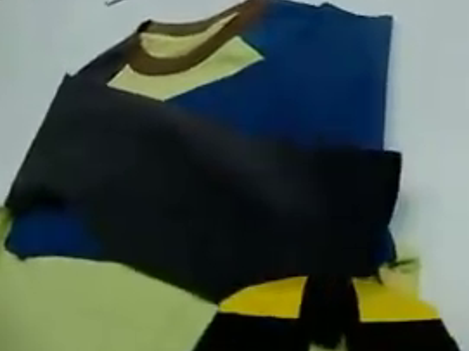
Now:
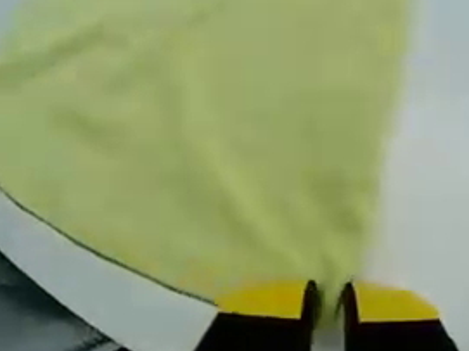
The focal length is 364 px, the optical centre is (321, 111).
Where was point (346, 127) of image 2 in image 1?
out of view
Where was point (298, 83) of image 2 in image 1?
out of view
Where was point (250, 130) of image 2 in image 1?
out of view
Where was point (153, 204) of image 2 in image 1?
out of view
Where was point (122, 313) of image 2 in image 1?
out of view
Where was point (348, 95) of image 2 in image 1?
out of view
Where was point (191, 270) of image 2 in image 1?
out of view
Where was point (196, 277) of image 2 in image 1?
out of view
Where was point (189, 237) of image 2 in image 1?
out of view
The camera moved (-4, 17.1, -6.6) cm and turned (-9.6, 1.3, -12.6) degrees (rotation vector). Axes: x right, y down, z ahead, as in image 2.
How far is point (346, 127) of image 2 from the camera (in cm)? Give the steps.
In image 1: out of view, so can't triangulate
Depth by eye: about 14.6 cm
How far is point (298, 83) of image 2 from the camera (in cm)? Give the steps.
In image 1: out of view, so can't triangulate
Depth by eye: about 16.0 cm
